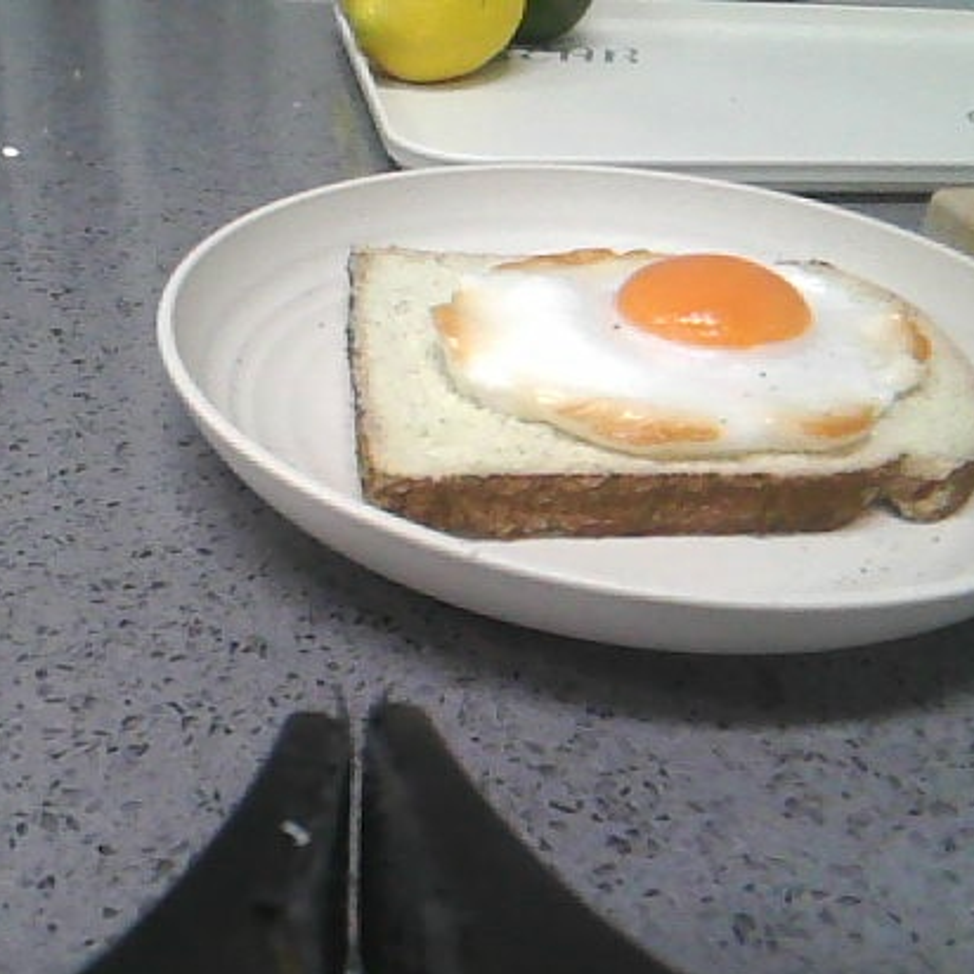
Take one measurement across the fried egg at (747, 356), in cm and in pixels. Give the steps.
Real size: about 10.4 cm
Edges: (442, 350), (924, 360)
Size in pixels = sqrt((924 - 442)^2 + (360 - 350)^2) = 482 px
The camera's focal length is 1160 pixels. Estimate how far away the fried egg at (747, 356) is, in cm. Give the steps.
Distance from the camera = focal length * real size / size in pixels = 1160 * 10.4 / 482 = 25.0 cm
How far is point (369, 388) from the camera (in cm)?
24.2
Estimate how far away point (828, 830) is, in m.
0.170
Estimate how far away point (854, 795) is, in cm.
17.6
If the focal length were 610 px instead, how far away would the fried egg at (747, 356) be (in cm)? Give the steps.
Distance from the camera = focal length * real size / size in pixels = 610 * 10.4 / 482 = 13.2 cm
